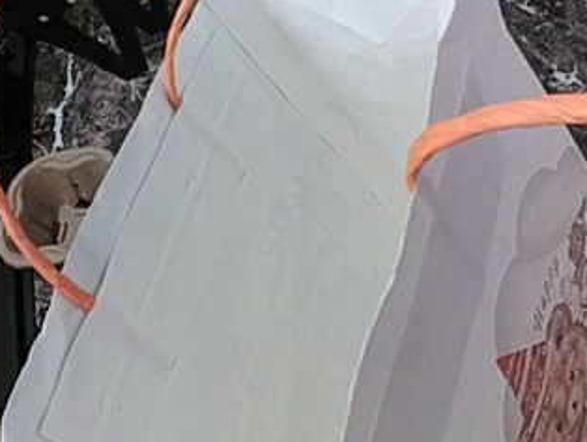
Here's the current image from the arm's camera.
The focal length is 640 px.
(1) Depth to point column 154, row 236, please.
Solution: The camera is 18.8 cm from point column 154, row 236.
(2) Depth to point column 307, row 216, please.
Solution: The camera is 22.4 cm from point column 307, row 216.
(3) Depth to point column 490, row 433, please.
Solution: The camera is 16.2 cm from point column 490, row 433.
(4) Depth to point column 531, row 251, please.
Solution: The camera is 18.6 cm from point column 531, row 251.
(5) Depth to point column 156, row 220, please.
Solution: The camera is 19.0 cm from point column 156, row 220.
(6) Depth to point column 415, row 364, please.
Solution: The camera is 13.7 cm from point column 415, row 364.
